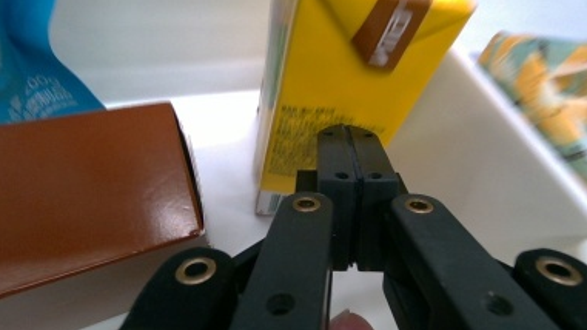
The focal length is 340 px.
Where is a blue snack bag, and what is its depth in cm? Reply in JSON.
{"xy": [42, 91], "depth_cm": 12.9}
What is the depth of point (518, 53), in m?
0.163
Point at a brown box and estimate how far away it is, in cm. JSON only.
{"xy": [97, 210], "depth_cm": 8.5}
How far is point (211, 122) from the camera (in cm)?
17.7
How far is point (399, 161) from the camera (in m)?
0.150
